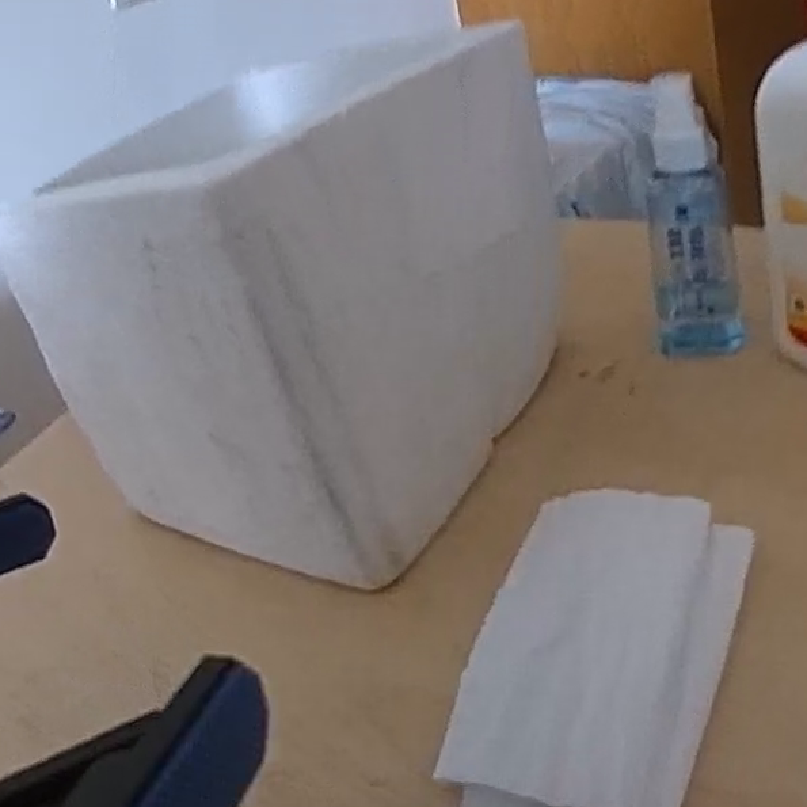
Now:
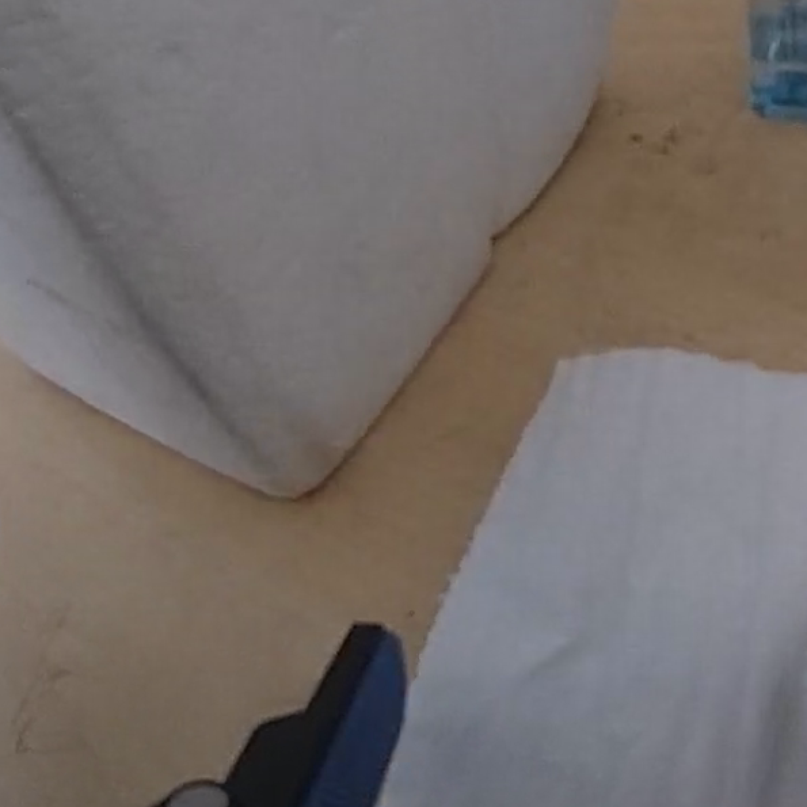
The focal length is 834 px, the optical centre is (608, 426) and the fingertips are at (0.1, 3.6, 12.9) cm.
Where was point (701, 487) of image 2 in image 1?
[625, 557]
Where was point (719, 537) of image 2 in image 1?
[636, 581]
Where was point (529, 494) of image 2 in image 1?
[527, 572]
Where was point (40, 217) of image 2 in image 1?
[258, 395]
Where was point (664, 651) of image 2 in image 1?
[607, 640]
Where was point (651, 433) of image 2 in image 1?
[597, 533]
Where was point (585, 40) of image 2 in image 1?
[548, 308]
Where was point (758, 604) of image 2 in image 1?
[658, 611]
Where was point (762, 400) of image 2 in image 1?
[658, 511]
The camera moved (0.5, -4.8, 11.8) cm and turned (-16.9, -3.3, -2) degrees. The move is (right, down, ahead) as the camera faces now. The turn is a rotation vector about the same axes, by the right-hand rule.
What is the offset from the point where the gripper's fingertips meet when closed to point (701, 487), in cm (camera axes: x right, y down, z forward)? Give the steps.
Match in image 1: (625, 557)
Lens distortion: small
With the camera's turn undone = (625, 557) rotated by (16.9, 3.3, 2) degrees = (673, 311)
Shift in y = 311 - 487 = -176 px
Pixels from centre = 311 - 426 = -115 px
Depth = (focal length × move down - pixels from centre × move ahead) / shift = (834 × (-4.8) - (-115) × 11.8) / (-176) = (-4003.2 - (-1357)) / (-176) = -2646.2 / (-176) = 15.0 cm
Right of the camera = (x - centre x) × depth / focal length = (701 - 608) × 15.0 / 834 = 1.7 cm
Down from the camera = (y - centre y) × depth / focal length = (487 - 426) × 15.0 / 834 = 1.1 cm
Offset = (right, down, depth) - fingertips = (1.7, 1.1, 15.0) - (0.1, 3.6, 12.9) = (1.6, -2.5, 2.1) cm
Between the fingers? no
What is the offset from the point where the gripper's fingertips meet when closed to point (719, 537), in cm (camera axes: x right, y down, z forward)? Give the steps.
Match in image 1: (636, 581)
Lens distortion: small
With the camera's turn undone = (636, 581) rotated by (16.9, 3.3, 2) degrees = (683, 335)
Shift in y = 335 - 537 = -202 px
Pixels from centre = 335 - 426 = -91 px
Depth = (focal length × move down - pixels from centre × move ahead) / shift = (834 × (-4.8) - (-91) × 11.8) / (-202) = (-4003.2 - (-1073.8)) / (-202) = -2929.4 / (-202) = 14.5 cm
Right of the camera = (x - centre x) × depth / focal length = (719 - 608) × 14.5 / 834 = 1.9 cm
Down from the camera = (y - centre y) × depth / focal length = (537 - 426) × 14.5 / 834 = 1.9 cm
Offset = (right, down, depth) - fingertips = (1.9, 1.9, 14.5) - (0.1, 3.6, 12.9) = (1.8, -1.7, 1.6) cm
Between the fingers? no
